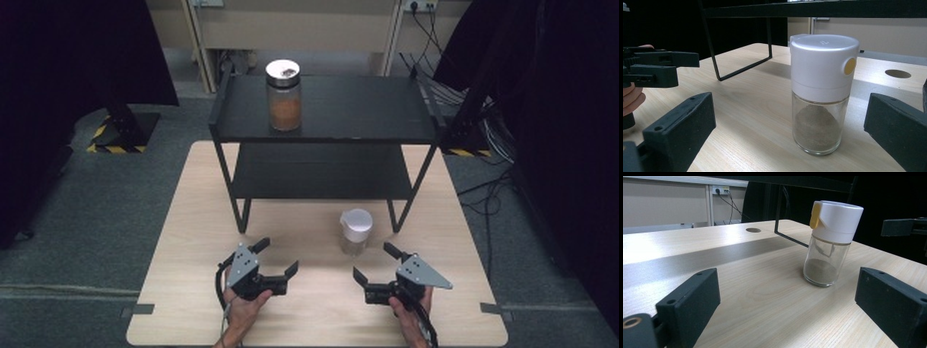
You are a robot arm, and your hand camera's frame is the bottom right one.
The shaker at (828, 243) or pixel (745, 272): which one is nearer the camera?
Answer:
The shaker at (828, 243)
Which one is less deep in the scene, pixel (747, 310) or pixel (888, 229)?
Answer:
Pixel (747, 310)
Please report the distance between the lens and pixel (718, 214). No need to be exact.
Answer:
Approx. 164 cm
Give me the difference in range between pixel (779, 209) and pixel (730, 248), the first being farther. No need to be exact.
Answer:
Approx. 11 cm
Report the depth value at pixel (740, 210). No need to be exact.
Answer:
Approx. 178 cm
Judging from the image, how far is pixel (888, 229) from pixel (718, 214)? No need to be exact.
Answer:
Approx. 168 cm
